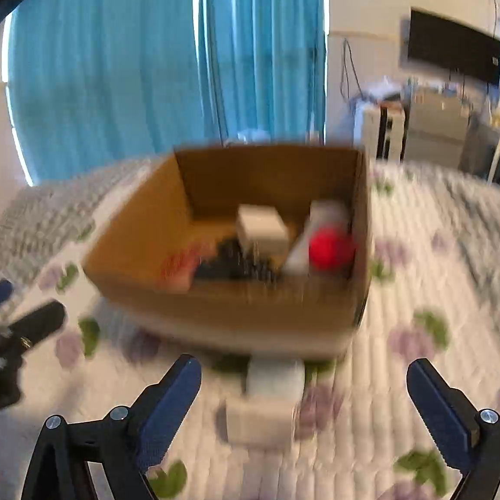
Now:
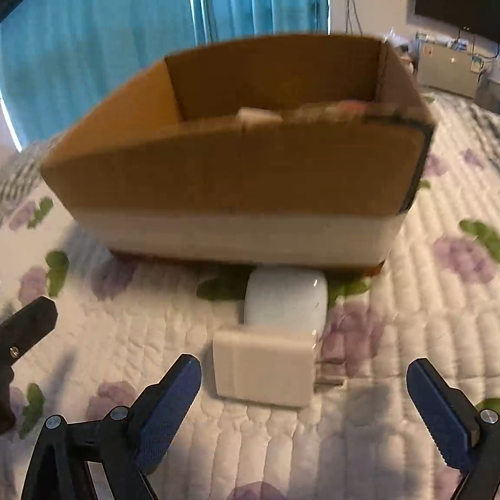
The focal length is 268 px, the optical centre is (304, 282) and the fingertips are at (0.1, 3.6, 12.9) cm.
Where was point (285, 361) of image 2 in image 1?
[276, 418]
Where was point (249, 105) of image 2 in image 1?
[247, 201]
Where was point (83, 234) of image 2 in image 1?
[109, 308]
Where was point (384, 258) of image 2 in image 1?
[346, 348]
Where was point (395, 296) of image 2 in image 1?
[353, 376]
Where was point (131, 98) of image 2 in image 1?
[147, 197]
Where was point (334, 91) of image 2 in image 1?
[320, 189]
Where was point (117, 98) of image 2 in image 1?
[137, 200]
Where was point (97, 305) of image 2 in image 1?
[129, 369]
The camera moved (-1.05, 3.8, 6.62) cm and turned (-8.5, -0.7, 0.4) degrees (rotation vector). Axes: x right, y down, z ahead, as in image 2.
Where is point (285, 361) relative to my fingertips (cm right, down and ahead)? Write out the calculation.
In image 1: (276, 418)
Lens distortion: too large to triangulate
Estimated depth ~ 12.6 cm
Right of the camera = (x - centre x) * depth / focal length = (285 - 304) * 12.6 / 268 = -0.9 cm
Down from the camera = (y - centre y) * depth / focal length = (361 - 282) * 12.6 / 268 = 3.7 cm
Offset = (right, down, depth) - fingertips = (-0.9, 3.7, 12.6) - (0.1, 3.6, 12.9) = (-1.0, 0.1, -0.3) cm
Between the fingers? yes
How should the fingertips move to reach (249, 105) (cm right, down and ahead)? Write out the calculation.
In image 1: (247, 201)
Lens distortion: too large to triangulate
Estimated depth ~ 23.1 cm
Right of the camera ~ -5.8 cm
Down from the camera ~ -18.6 cm
Offset = (right, down, depth) - fingertips = (-5.8, -18.6, 23.1) - (0.1, 3.6, 12.9) = (-5.9, -22.2, 10.2) cm
Between the fingers? no
